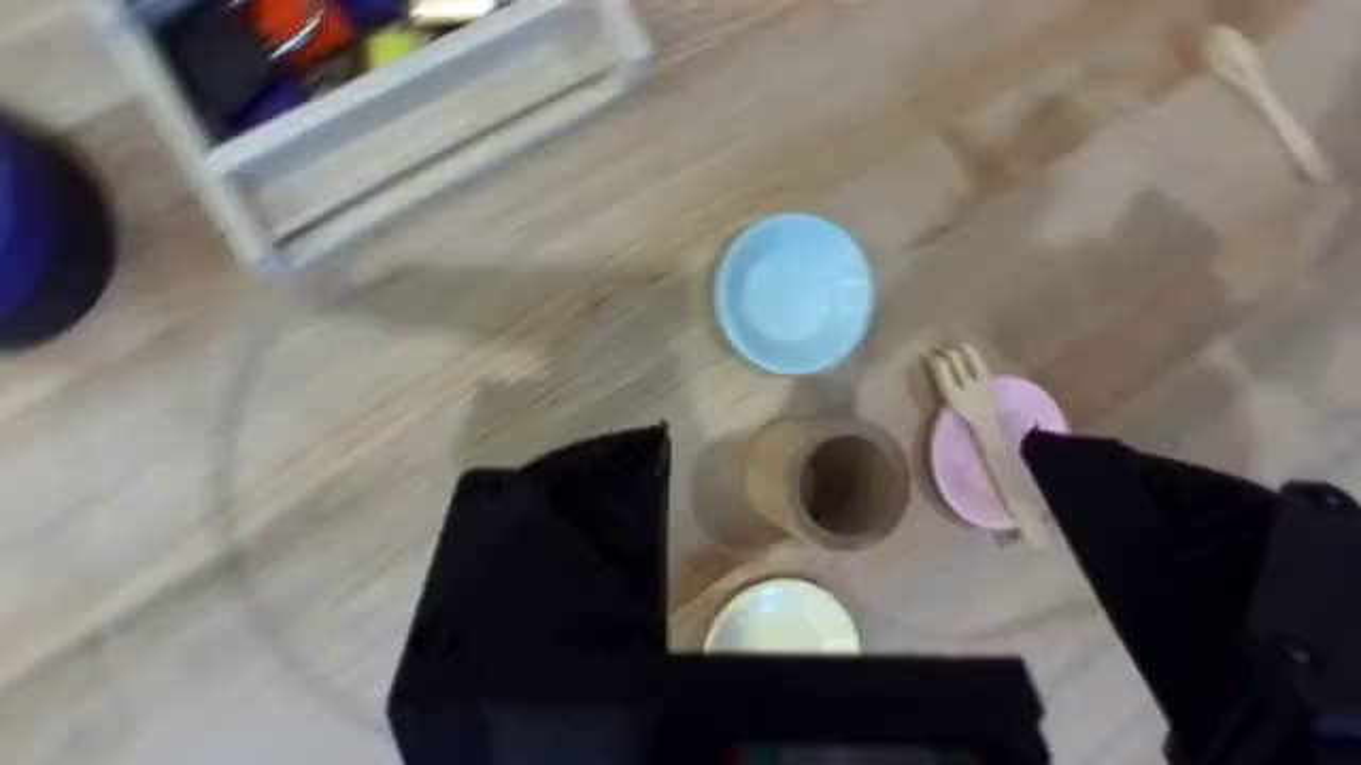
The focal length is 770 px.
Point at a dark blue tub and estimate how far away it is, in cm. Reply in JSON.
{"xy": [39, 234], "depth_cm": 27.3}
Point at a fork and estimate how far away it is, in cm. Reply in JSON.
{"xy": [983, 426], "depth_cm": 39.6}
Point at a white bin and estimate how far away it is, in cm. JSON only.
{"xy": [383, 86], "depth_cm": 30.9}
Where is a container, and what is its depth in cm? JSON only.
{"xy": [828, 483], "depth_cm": 37.1}
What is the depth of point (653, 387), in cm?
37.2
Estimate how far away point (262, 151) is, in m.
0.30
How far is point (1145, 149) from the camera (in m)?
0.43
